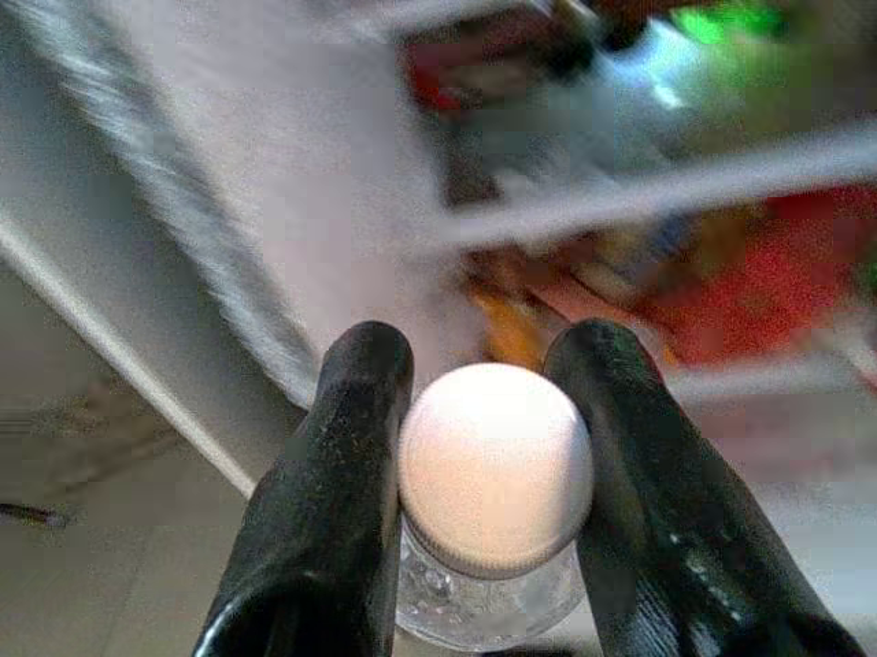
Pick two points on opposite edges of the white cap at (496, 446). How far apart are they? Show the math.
True span ≈ 2.9 cm
Edge pixels: (496, 364), (496, 578)
Span in pixels = 578 − 364 = 214 px
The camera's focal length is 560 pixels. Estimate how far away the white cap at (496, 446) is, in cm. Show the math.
Depth = focal length × true span ÷ span in pixels = 560 × 2.9 ÷ 214 = 7.6 cm
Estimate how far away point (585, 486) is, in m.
0.074
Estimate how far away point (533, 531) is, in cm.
7.1
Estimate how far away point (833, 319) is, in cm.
45.1
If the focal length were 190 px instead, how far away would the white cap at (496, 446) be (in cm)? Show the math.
Depth = focal length × true span ÷ span in pixels = 190 × 2.9 ÷ 214 = 2.6 cm
